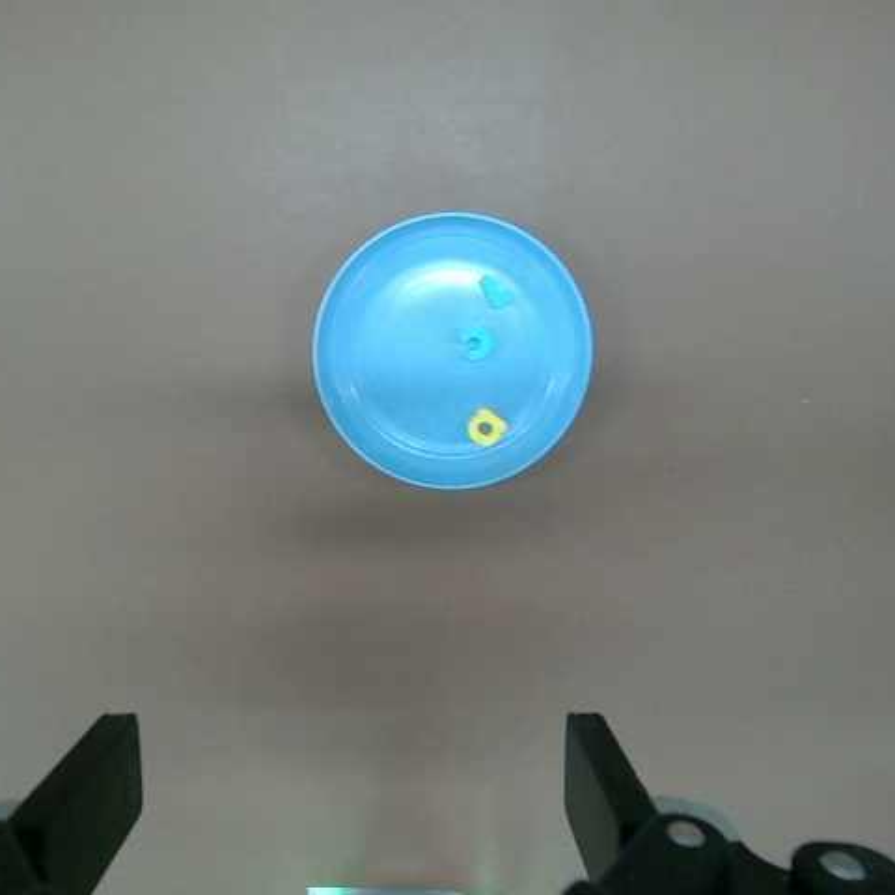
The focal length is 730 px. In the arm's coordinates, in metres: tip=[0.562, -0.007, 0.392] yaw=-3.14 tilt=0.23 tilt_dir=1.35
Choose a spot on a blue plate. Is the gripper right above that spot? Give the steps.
Blue plate: at (396, 385)
Going straight down, the gripper lands at: (413, 378)
Error right in the picture ≈ -0.013 m
Error up in the picture ≈ -0.005 m
Picture right, in the arm's axes = (cos(yaw), sin(yaw)) = (cos(-3.14), sin(-3.14)) = (-1.000, -0.002)
Picture up, in the arm's axes = (-sin(yaw), cos(yaw)) = (0.002, -1.000)
Move = error right × picture right + error up × picture up = -0.013 × (-1.000, -0.002) + (-0.005) × (0.002, -1.000) = (0.013, 0.005) m
Goal = tip + move = (0.562, -0.007) + (0.013, 0.005) = (0.575, -0.002) m
Distance to move = √(0.013² + 0.005²) = 0.014 m
Lined up (within 0.02 m)? 0.014 < 0.02, so yes
